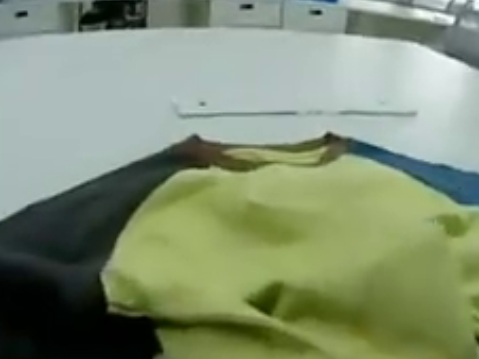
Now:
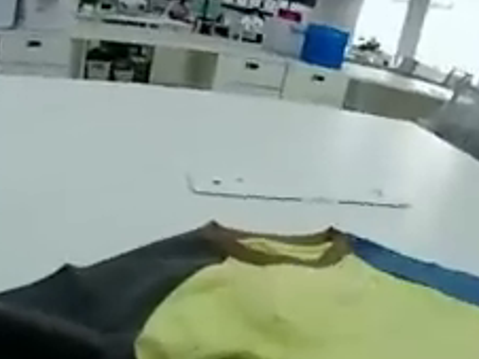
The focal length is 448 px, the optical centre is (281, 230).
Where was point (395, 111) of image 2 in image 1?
[397, 34]
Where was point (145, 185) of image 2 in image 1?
[126, 116]
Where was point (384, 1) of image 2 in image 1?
out of view
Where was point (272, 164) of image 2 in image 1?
[264, 85]
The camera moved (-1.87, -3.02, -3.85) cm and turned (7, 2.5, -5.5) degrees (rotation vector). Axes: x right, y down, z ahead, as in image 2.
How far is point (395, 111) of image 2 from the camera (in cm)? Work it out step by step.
In image 1: (397, 34)
Lens distortion: too large to triangulate
Depth: about 288.2 cm
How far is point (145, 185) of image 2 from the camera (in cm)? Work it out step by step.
In image 1: (126, 116)
Lens distortion: too large to triangulate
Depth: about 47.4 cm
